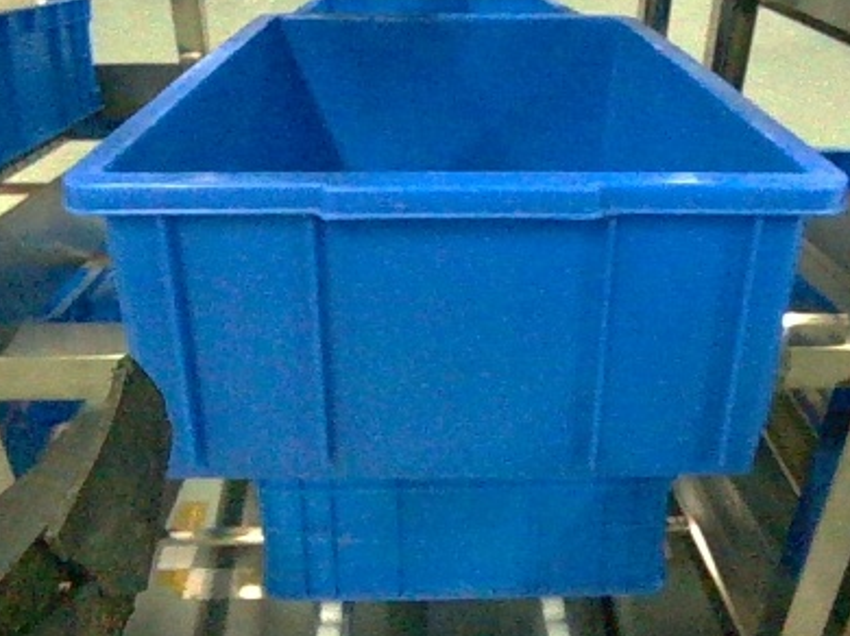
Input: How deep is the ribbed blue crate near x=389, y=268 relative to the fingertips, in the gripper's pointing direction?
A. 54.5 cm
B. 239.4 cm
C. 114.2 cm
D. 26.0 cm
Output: D
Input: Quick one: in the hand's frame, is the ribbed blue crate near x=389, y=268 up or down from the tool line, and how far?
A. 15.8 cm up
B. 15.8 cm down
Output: B
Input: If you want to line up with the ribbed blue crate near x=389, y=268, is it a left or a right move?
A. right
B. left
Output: B
